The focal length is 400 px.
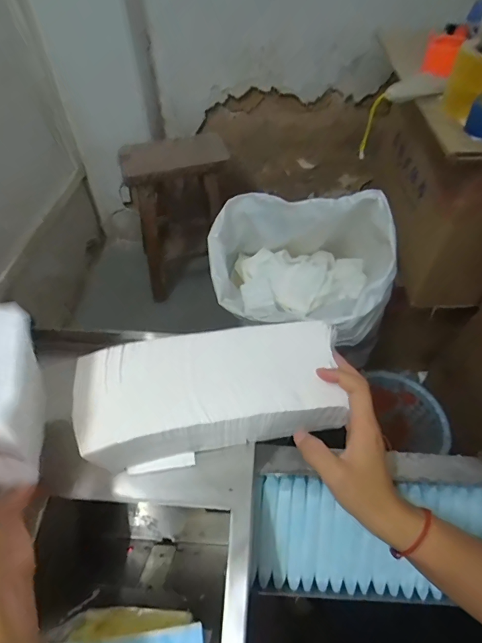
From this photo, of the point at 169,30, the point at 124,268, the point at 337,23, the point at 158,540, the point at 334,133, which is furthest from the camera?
the point at 124,268

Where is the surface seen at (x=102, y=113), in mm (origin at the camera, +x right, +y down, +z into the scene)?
(-496, -745, 1414)

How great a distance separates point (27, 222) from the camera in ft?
4.96

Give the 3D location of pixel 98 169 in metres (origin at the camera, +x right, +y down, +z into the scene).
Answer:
(-0.529, -0.565, 1.471)

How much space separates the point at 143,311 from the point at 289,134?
3.211 ft

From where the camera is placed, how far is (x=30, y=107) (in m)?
1.27

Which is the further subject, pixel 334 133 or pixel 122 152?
pixel 334 133

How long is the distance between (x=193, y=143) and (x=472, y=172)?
36.09 inches

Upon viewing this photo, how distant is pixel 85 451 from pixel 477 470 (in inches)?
16.15

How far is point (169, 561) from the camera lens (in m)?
0.45

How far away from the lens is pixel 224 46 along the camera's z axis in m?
1.24

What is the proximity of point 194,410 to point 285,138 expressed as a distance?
1.33m

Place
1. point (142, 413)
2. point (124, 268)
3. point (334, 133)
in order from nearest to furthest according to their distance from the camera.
point (142, 413)
point (334, 133)
point (124, 268)

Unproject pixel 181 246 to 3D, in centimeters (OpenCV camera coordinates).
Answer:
(-27.5, -34.6, 183.8)

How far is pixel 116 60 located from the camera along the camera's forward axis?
50.46 inches

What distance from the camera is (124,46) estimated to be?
4.093 ft

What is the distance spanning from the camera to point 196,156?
135.2 cm

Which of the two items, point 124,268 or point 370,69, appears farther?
point 124,268

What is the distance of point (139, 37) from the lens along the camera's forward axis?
4.037ft

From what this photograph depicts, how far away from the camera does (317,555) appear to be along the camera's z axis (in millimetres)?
425

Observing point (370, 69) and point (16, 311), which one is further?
point (370, 69)

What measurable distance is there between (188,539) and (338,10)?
129.4cm

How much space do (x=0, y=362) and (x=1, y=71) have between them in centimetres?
129.0
